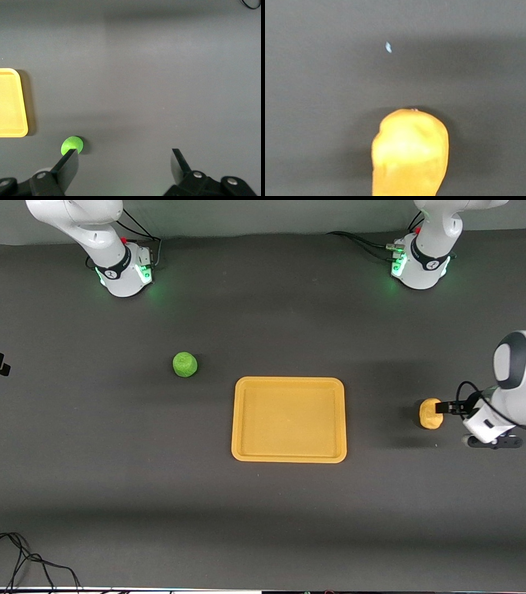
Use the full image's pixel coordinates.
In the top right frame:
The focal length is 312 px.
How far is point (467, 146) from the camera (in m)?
0.275
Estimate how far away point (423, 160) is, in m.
0.220
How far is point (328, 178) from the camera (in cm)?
28.1
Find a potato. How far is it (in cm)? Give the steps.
Pixel: (410, 165)
Edge pixels: (372, 165), (447, 165)
Size in the image = 447 − 372 = 75 px
Actual size ≈ 5.6 cm
Depth = focal length × actual size / size in the image = 312 × 5.6 / 75 = 23.3 cm
